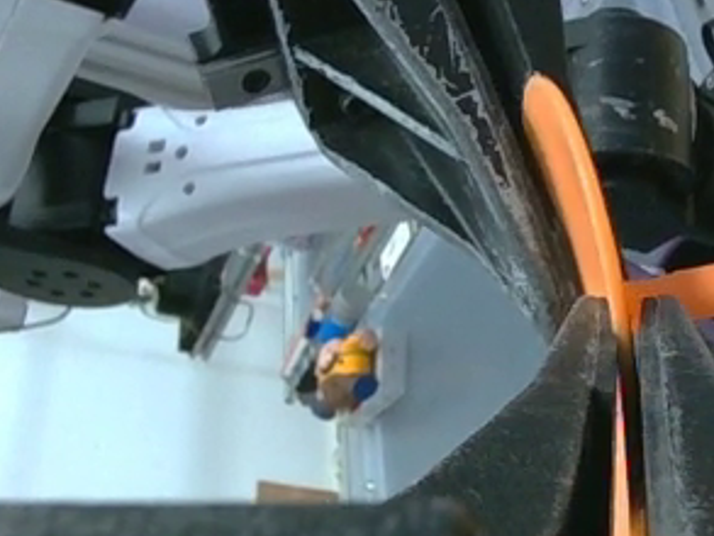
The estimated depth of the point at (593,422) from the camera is 9.7 centimeters.
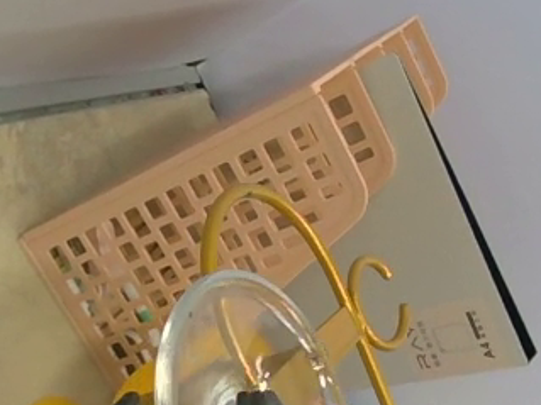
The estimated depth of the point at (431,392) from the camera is 90.1 centimeters.
